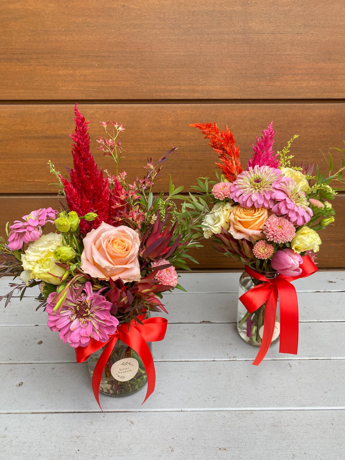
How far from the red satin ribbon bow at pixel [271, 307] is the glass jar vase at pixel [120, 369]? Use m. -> ~0.213 meters.
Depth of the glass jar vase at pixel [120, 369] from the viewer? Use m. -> ~0.476 meters.
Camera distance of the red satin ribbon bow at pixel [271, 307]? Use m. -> ~0.530 meters.
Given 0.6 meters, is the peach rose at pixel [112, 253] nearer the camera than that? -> Yes.
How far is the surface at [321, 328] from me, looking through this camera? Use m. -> ~0.630 meters.
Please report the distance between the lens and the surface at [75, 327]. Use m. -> ~0.412 meters.
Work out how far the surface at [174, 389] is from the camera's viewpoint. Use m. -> ~0.517 meters.
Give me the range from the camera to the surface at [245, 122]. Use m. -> ~0.713 meters.
